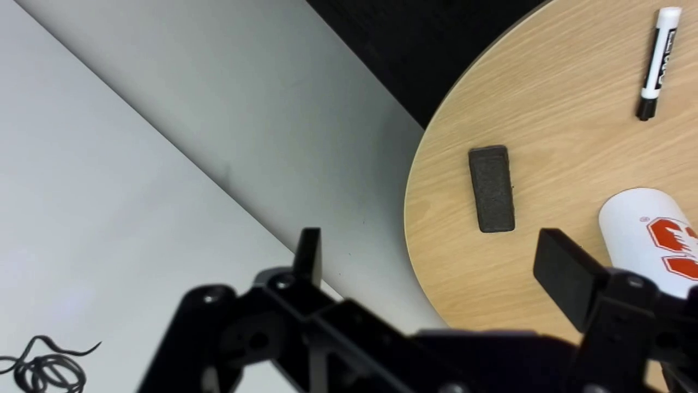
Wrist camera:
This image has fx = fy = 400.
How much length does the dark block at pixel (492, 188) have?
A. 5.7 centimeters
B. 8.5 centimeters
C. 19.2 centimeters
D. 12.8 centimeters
D

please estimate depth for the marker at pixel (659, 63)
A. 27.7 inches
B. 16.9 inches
B

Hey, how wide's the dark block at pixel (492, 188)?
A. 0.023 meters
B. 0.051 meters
B

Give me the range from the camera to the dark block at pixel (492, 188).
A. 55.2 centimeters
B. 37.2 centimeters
A

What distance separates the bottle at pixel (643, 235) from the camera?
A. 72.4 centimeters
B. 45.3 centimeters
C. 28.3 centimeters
B

